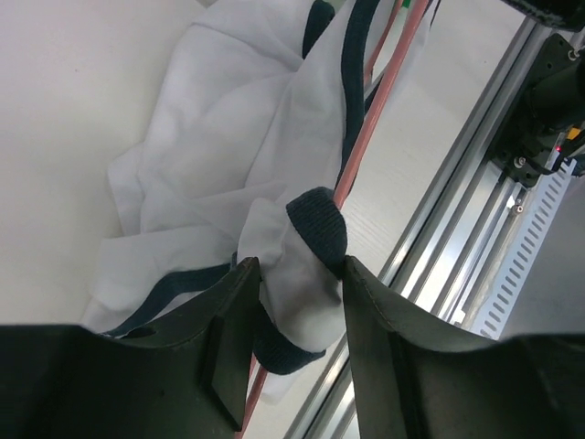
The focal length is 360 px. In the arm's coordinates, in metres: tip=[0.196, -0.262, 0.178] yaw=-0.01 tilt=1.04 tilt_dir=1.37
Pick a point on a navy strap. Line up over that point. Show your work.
Navy strap: pixel (192, 281)
Where the gripper would land: (299, 266)
Offset right in the image ≈ -0.043 m
Offset up in the image ≈ -0.009 m
Image right, in the arm's axes = (cos(yaw), sin(yaw)) = (cos(-0.01), sin(-0.01)) = (1.000, -0.010)
Image up, in the arm's axes = (-sin(yaw), cos(yaw)) = (0.010, 1.000)
Move = offset right × image right + offset up × image up = -0.043 × (1.000, -0.010) + (-0.009) × (0.010, 1.000) = (-0.043, -0.009) m
New position = tip + move = (0.196, -0.262) + (-0.043, -0.009) = (0.153, -0.271) m
Distance to move = √((-0.043)² + (-0.009)²) = 0.044 m
Lined up already (within 0.02 m)? 0.044 ≥ 0.02, so no
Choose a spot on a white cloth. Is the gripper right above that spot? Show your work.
White cloth: pixel (247, 128)
Where the gripper would land: (299, 266)
Offset right in the image ≈ -0.011 m
Offset up in the image ≈ 0.093 m
Image right, in the arm's axes = (cos(yaw), sin(yaw)) = (cos(-0.01), sin(-0.01)) = (1.000, -0.010)
Image up, in the arm's axes = (-sin(yaw), cos(yaw)) = (0.010, 1.000)
Move = offset right × image right + offset up × image up = -0.011 × (1.000, -0.010) + 0.093 × (0.010, 1.000) = (-0.010, 0.093) m
New position = tip + move = (0.196, -0.262) + (-0.010, 0.093) = (0.186, -0.169) m
Distance to move = √((-0.010)² + 0.093²) = 0.094 m
Lined up (within 0.02 m)? 0.094 ≥ 0.02, so no
